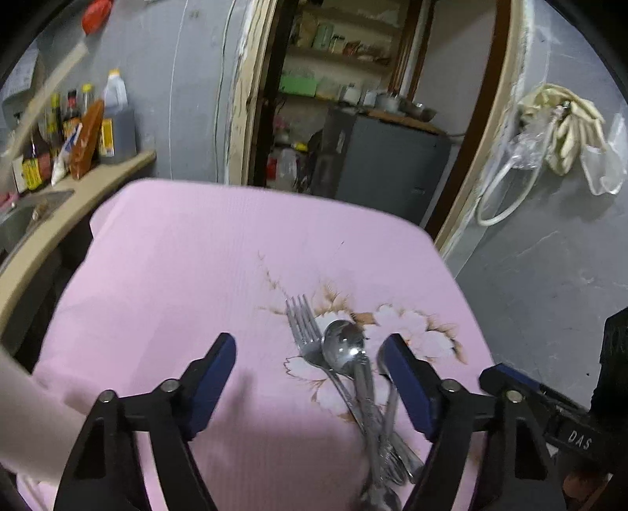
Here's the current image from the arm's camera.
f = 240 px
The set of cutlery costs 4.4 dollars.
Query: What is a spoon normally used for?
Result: Scooping, stirring or eating food
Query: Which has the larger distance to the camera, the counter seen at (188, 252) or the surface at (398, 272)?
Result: The surface at (398, 272).
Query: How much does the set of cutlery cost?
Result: 4.4 dollars
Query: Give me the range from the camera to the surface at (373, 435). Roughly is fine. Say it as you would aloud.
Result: Six inches.
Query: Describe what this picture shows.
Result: A gripper reaches over a pink-covered table with metal cutlery on it, in a room with grey walls, a counter of bottles and a doorway to a room with shelves.
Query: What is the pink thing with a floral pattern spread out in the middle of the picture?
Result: It is a tablecloth covering a table.
